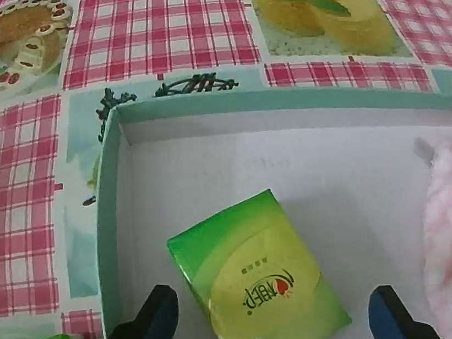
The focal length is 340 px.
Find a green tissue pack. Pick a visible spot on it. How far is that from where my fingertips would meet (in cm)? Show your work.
Where the fingertips would meet: pixel (270, 292), depth ≈ 13.1 cm
Green tissue pack: pixel (259, 285), depth ≈ 12.0 cm
Forward = object depth - fingertip depth = 12.0 - 13.1 = -1.1 cm
Right of the fingertips ≈ -0.4 cm
Down from the fingertips ≈ -0.5 cm
Straight-line distance = √(forward² + right² + down²) = √((-1.1)² + (-0.4)² + (-0.5)²) = 1.3 cm
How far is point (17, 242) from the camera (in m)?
0.13
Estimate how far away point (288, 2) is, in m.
0.22
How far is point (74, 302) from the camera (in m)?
0.13
